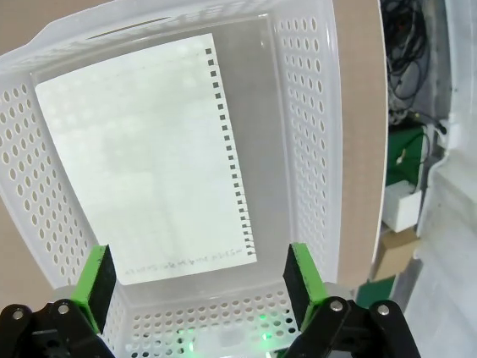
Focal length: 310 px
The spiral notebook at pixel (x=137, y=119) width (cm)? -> 13.9 centimetres
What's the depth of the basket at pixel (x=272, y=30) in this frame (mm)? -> 204 millimetres
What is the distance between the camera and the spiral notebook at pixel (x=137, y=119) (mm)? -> 225 millimetres
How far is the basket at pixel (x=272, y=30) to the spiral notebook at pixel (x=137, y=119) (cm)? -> 12.0 centimetres
